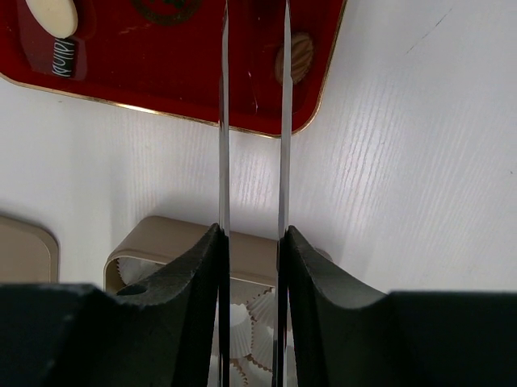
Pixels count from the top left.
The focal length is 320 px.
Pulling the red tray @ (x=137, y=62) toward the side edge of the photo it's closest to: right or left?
left

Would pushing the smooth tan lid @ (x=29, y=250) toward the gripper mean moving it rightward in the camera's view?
yes

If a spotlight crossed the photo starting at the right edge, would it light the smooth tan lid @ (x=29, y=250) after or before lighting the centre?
after

